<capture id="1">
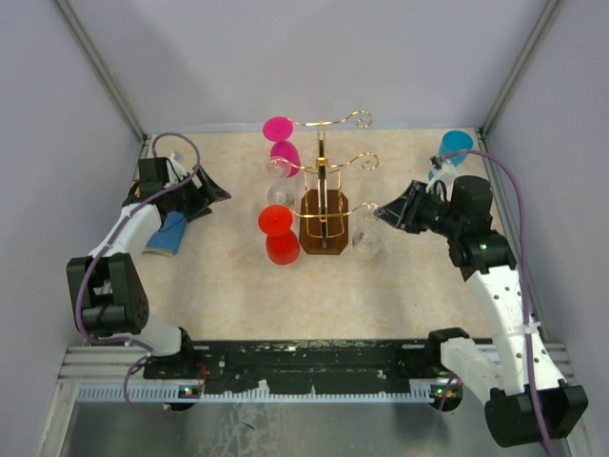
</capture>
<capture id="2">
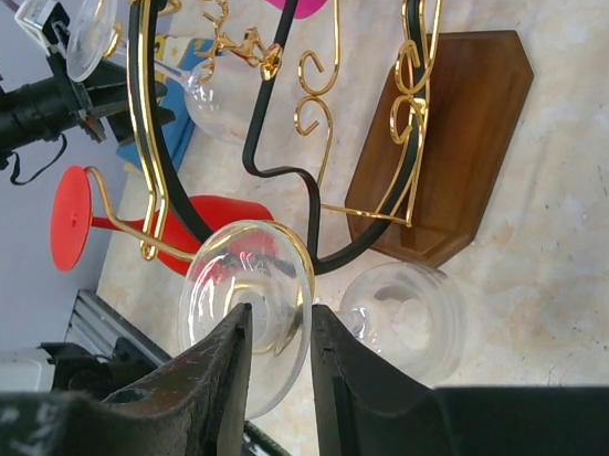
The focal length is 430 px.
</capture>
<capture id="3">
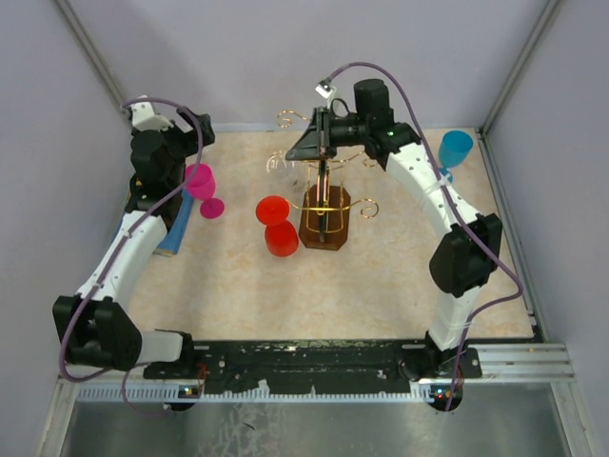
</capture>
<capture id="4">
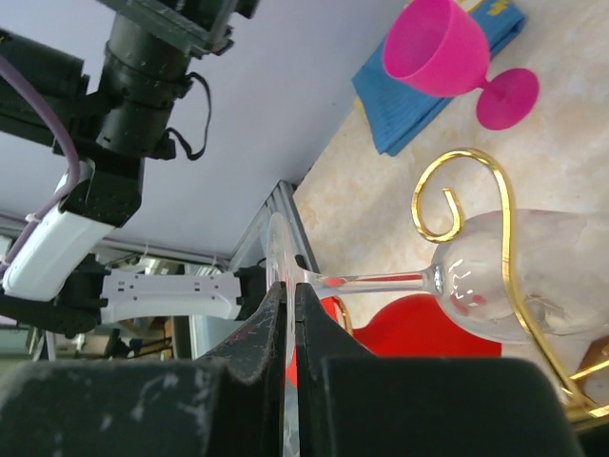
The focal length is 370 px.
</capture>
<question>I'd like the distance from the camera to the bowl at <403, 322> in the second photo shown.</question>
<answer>The bowl at <403, 322> in the second photo shown sits 0.394 m from the camera.</answer>
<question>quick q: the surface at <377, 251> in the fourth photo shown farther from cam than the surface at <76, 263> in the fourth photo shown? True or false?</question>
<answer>true</answer>
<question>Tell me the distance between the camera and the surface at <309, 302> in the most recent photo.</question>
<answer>The distance from the camera to the surface at <309, 302> in the most recent photo is 0.111 m.</answer>
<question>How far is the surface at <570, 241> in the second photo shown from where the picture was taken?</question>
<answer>The surface at <570, 241> in the second photo shown sits 0.323 m from the camera.</answer>
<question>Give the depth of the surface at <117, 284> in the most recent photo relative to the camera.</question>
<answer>The camera sees the surface at <117, 284> in the most recent photo at a depth of 0.520 m.</answer>
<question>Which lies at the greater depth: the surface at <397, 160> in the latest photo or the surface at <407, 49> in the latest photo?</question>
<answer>Of the surface at <397, 160> in the latest photo and the surface at <407, 49> in the latest photo, the one with the larger depth is the surface at <397, 160> in the latest photo.</answer>
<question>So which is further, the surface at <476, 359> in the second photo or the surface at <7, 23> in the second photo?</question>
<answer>Of the surface at <476, 359> in the second photo and the surface at <7, 23> in the second photo, the more remote from the camera is the surface at <7, 23> in the second photo.</answer>
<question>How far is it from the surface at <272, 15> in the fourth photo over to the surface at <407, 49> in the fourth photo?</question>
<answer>The distance from the surface at <272, 15> in the fourth photo to the surface at <407, 49> in the fourth photo is 0.308 m.</answer>
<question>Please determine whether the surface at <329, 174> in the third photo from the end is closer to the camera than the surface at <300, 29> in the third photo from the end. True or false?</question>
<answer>true</answer>
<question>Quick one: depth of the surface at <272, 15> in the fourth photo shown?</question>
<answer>From the lens, the surface at <272, 15> in the fourth photo shown is about 0.595 m away.</answer>
